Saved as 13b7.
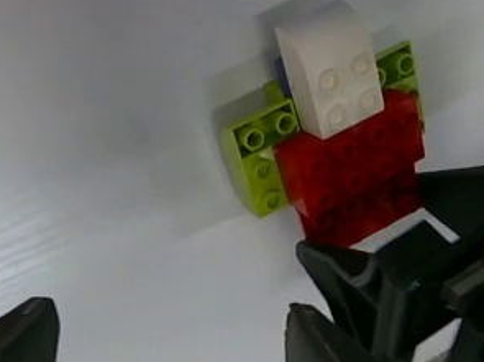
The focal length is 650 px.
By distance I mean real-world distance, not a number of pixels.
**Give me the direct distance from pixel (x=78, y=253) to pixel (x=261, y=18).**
Approx. 13.7cm.

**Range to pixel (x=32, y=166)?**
Approx. 27.4cm.

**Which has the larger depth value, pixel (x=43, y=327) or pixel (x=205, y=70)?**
Pixel (x=205, y=70).

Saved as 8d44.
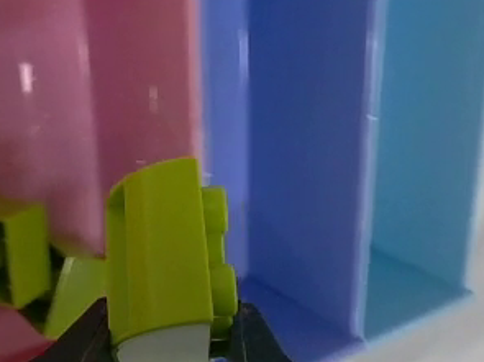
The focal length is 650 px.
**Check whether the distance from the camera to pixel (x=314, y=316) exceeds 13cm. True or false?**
True.

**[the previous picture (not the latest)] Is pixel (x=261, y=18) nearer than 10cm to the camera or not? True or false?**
False.

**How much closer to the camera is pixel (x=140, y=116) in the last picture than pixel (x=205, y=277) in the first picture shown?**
11.8cm.

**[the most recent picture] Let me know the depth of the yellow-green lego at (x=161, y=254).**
Approx. 11.3cm.

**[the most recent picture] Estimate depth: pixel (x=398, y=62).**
Approx. 31.5cm.

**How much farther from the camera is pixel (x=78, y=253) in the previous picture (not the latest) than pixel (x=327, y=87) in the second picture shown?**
4.6cm.

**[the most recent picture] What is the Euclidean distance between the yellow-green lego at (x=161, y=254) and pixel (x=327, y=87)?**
Approx. 15.2cm.

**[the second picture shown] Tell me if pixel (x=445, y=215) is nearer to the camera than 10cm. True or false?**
False.

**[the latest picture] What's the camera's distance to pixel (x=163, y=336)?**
Approx. 11.1cm.

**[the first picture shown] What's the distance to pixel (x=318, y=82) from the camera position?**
Approx. 28.1cm.

